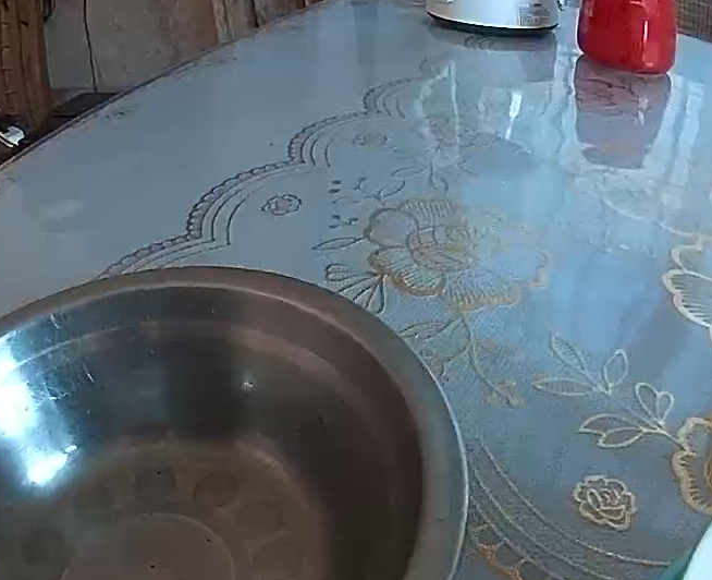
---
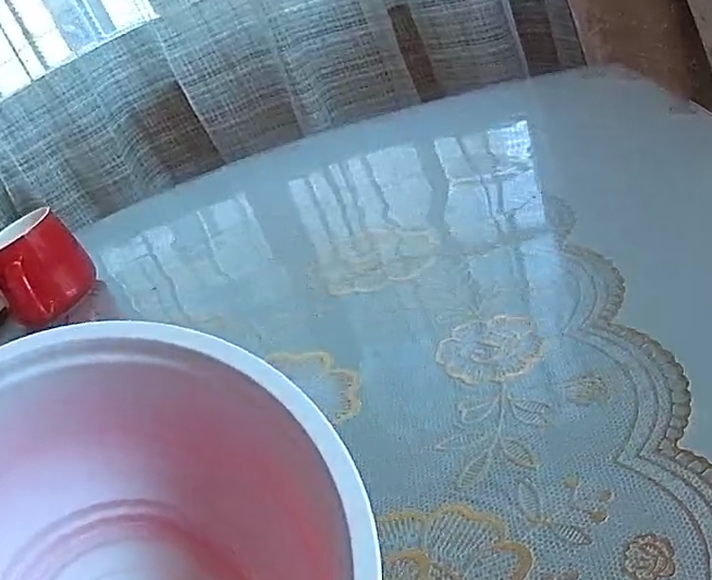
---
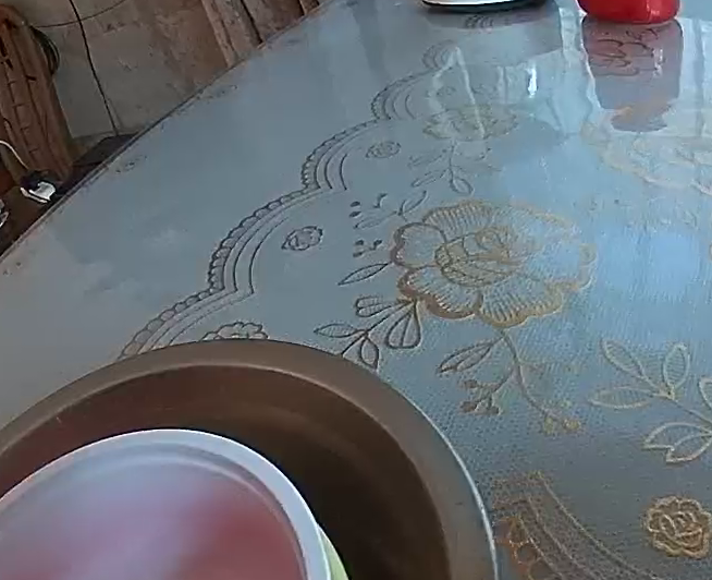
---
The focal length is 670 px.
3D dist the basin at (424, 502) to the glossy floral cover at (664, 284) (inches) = 6.6
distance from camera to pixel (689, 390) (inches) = 8.2
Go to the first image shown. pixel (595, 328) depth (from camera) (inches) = 10.5
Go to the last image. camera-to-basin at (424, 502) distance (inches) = 5.4
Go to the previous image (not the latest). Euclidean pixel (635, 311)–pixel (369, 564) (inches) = 10.6
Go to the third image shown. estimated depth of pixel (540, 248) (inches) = 11.2
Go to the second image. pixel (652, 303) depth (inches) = 12.9
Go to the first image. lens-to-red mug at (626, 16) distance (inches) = 20.2
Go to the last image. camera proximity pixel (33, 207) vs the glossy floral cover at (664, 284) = glossy floral cover at (664, 284)
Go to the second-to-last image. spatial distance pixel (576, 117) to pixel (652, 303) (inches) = 12.3
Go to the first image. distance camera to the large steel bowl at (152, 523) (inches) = 7.2
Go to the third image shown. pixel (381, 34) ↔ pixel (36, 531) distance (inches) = 21.5
